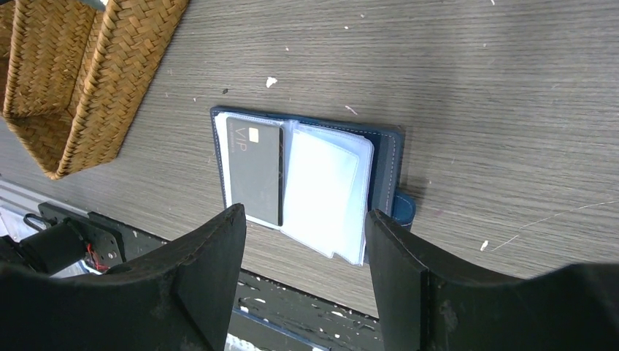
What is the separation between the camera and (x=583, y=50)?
149 mm

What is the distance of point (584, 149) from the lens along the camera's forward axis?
0.162 m

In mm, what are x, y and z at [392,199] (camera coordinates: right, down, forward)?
(53, 15, 209)

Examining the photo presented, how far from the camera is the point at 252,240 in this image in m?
0.308

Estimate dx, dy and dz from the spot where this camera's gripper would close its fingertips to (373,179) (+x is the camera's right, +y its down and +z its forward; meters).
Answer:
(0.043, -0.015, 0.056)

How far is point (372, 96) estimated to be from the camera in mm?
203

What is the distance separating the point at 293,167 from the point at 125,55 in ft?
0.497

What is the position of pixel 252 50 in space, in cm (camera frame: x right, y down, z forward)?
(-4.3, -9.2, 23.0)

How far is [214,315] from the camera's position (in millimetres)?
98

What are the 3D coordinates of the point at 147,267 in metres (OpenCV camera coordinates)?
(-0.038, 0.021, 0.073)

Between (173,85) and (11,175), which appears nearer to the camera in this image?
(173,85)

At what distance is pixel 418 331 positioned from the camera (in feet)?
0.241

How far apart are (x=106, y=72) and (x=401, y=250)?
254 millimetres

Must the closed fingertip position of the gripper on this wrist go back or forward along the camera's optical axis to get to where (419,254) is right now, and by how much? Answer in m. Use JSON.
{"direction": "back", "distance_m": 0.063}

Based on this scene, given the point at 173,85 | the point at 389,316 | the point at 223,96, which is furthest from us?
the point at 173,85

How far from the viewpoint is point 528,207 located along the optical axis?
0.605 feet

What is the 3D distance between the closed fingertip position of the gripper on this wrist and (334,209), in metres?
0.081

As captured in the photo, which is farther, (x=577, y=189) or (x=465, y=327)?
(x=577, y=189)

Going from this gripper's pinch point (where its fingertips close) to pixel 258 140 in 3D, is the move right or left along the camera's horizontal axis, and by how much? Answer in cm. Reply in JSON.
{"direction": "left", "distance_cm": 3.7}

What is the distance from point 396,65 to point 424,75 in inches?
0.69

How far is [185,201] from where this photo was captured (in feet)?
1.100

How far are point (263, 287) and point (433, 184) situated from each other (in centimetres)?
21.0

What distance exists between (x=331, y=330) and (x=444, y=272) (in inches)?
10.38

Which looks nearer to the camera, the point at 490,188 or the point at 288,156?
the point at 490,188

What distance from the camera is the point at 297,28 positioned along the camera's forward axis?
0.209 m

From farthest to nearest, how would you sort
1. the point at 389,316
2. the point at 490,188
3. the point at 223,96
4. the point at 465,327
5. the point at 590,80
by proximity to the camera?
the point at 223,96
the point at 490,188
the point at 590,80
the point at 389,316
the point at 465,327

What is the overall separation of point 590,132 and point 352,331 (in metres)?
0.235
